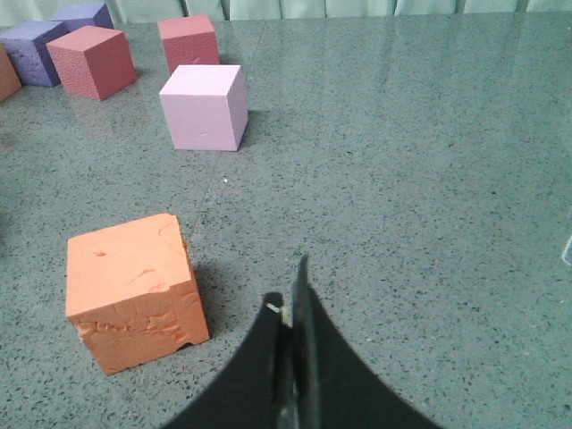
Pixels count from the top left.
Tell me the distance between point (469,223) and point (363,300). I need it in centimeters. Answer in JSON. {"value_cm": 11.1}
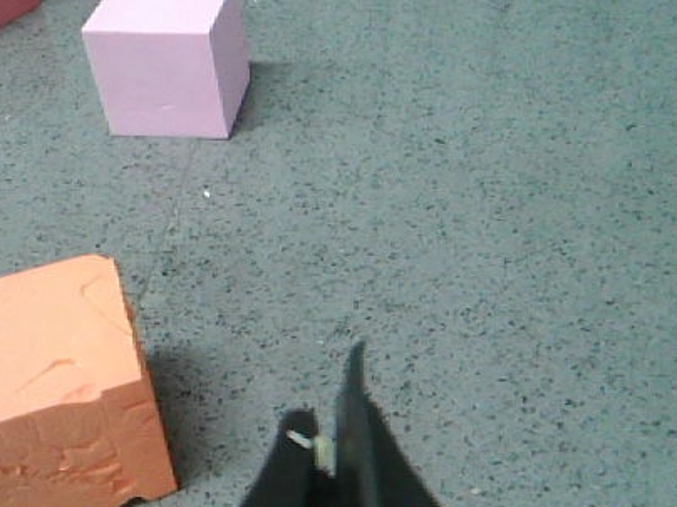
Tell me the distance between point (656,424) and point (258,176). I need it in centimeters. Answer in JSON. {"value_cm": 20.7}
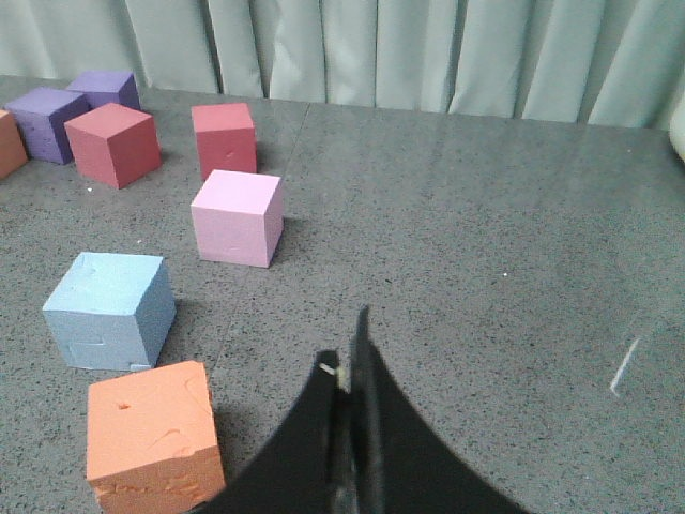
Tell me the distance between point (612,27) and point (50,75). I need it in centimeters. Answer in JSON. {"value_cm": 76.9}
